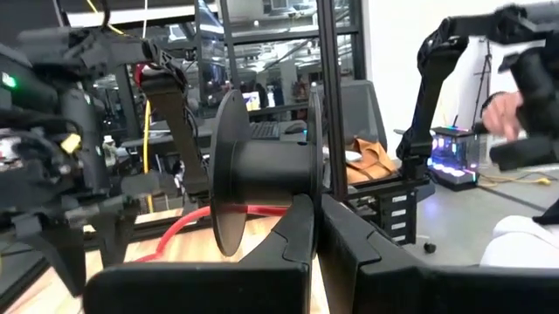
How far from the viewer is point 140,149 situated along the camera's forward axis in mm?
1116

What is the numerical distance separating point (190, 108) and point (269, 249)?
1.934 feet

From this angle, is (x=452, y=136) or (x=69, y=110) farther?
(x=452, y=136)

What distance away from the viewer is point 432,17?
3.025 meters

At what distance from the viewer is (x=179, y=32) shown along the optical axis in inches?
123.80

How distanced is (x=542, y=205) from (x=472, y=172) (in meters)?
0.626

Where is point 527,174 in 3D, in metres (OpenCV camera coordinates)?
(2.419, 0.147, 2.759)

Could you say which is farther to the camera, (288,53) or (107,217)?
(288,53)

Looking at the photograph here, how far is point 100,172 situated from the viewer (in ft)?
0.936

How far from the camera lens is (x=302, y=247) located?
6.5cm

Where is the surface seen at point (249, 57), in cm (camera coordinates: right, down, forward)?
(-40.8, -128.4, 351.6)

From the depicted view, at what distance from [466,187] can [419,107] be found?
7.965 feet

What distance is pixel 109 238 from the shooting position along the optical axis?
0.274 metres

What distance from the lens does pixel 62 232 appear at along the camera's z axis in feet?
0.925

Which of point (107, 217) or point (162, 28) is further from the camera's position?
point (162, 28)

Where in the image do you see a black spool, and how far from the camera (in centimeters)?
[254, 175], 11.6 centimeters

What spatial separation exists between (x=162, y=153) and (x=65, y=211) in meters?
0.917

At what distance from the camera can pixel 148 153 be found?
1.108 m
